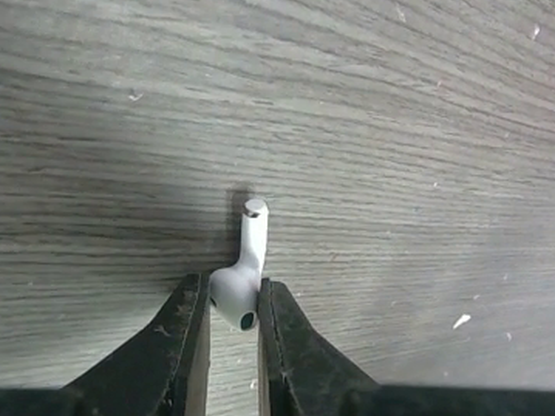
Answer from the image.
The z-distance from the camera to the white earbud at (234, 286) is 0.147 m.
